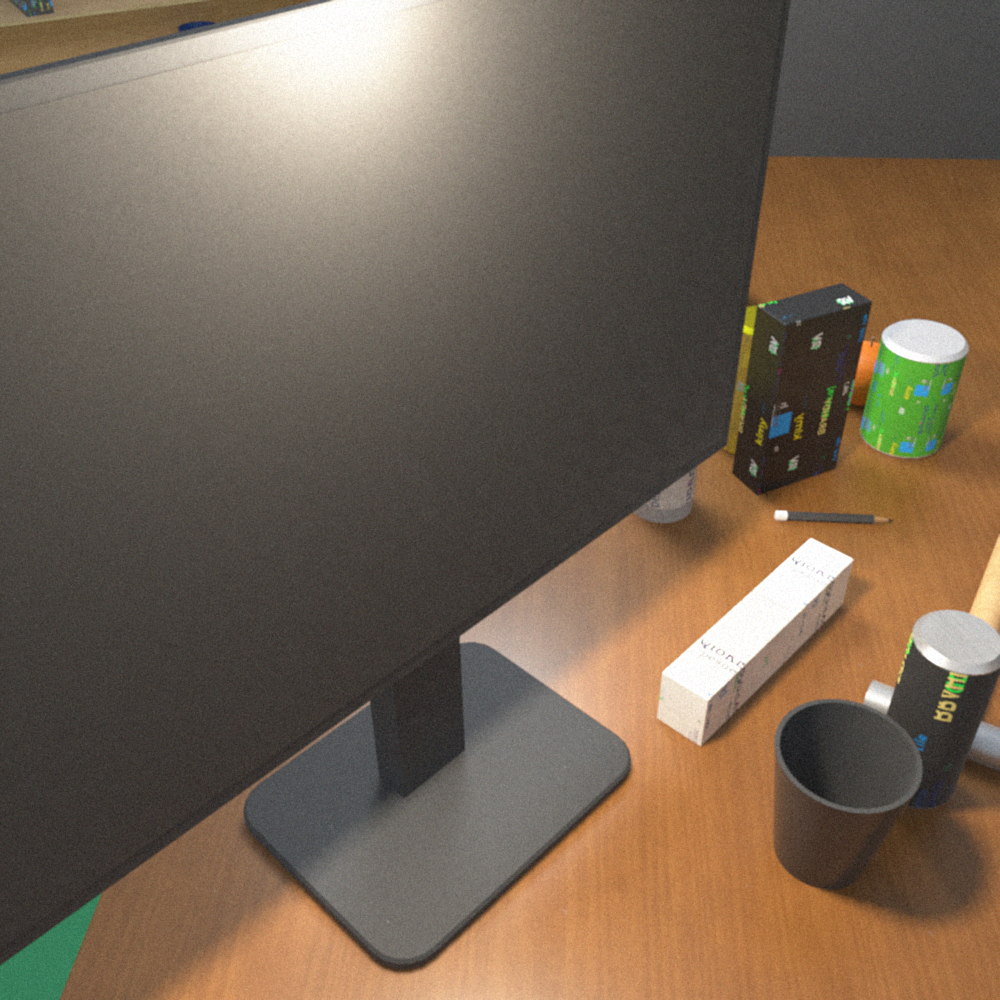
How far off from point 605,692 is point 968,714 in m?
0.247

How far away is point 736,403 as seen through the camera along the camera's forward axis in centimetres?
98.1

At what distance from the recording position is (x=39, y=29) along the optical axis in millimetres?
2339

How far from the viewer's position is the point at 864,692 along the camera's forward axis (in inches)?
30.90

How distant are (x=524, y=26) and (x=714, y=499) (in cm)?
56.2

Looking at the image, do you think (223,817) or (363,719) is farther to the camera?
(363,719)

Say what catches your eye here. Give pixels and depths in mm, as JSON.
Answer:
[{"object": "pencil", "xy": [829, 517], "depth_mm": 933}]

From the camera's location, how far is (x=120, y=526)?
0.432 metres

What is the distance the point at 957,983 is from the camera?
2.011ft

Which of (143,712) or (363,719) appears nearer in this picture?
(143,712)

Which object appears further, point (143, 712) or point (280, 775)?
point (280, 775)

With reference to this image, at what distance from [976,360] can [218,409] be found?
946mm

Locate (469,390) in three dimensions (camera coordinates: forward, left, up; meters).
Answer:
(0.556, 0.016, 0.056)

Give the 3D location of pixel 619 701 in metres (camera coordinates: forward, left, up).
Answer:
(0.781, -0.086, -0.145)

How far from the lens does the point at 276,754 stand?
570mm

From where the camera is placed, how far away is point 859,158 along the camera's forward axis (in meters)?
1.610

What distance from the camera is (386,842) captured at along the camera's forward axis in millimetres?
678

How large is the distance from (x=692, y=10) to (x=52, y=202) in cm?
35.0
